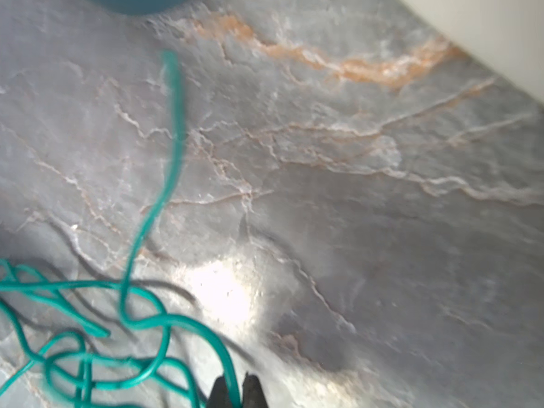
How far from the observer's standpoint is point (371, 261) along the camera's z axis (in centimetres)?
10.7

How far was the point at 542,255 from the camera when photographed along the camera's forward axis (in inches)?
3.91

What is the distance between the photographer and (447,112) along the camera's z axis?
0.330 ft

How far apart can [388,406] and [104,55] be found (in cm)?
16.2

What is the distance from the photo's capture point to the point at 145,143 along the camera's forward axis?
11.8 cm

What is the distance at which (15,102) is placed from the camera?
12.7cm

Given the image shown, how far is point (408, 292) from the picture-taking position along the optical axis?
106 millimetres

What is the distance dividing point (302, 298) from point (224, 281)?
30mm

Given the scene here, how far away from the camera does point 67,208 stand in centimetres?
12.7

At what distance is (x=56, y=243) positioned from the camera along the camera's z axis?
0.129 metres

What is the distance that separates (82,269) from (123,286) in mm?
22

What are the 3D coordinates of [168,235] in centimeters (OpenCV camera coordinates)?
(-4.2, 1.2, 11.9)

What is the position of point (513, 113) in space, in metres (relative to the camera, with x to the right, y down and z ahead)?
(0.068, -0.024, 0.098)

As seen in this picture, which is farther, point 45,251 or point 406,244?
point 45,251

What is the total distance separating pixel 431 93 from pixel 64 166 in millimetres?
141

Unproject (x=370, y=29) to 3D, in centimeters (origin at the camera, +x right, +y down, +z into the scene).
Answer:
(2.9, -5.0, 10.2)

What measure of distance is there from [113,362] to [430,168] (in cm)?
14.3

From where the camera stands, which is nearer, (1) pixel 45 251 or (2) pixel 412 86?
(2) pixel 412 86

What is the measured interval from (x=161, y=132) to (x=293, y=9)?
6.1cm

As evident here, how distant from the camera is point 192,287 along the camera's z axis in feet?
0.392

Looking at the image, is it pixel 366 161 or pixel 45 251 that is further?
pixel 45 251
